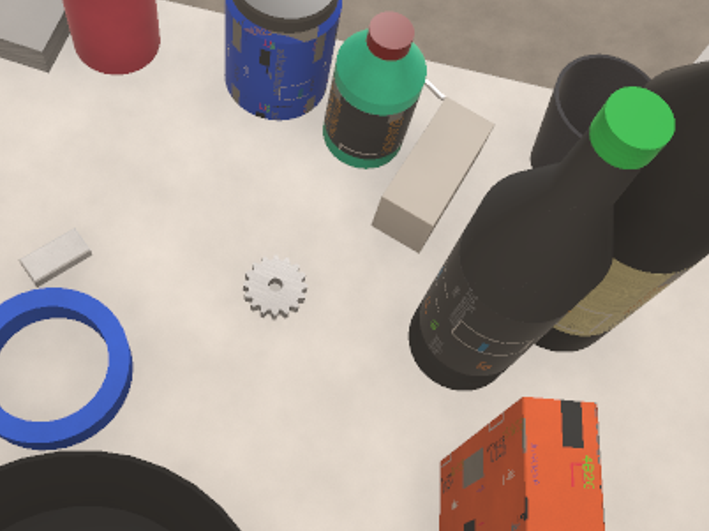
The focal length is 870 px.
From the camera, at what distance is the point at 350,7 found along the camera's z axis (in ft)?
3.884

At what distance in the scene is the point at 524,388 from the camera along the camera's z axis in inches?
24.55

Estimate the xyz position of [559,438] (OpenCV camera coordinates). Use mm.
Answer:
(100, 84, 423)

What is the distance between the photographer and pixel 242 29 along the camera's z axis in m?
0.586

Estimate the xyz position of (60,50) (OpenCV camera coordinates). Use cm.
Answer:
(-22.7, -16.7, 67.7)

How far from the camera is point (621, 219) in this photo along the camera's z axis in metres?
0.468

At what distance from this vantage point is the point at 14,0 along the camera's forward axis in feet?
2.154

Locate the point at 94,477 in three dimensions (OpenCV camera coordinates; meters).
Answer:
(-0.158, 0.128, 0.535)

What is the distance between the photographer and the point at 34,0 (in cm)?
65.9

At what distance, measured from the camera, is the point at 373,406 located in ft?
1.980

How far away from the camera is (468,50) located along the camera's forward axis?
4.010 feet

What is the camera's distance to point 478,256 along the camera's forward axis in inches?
18.01
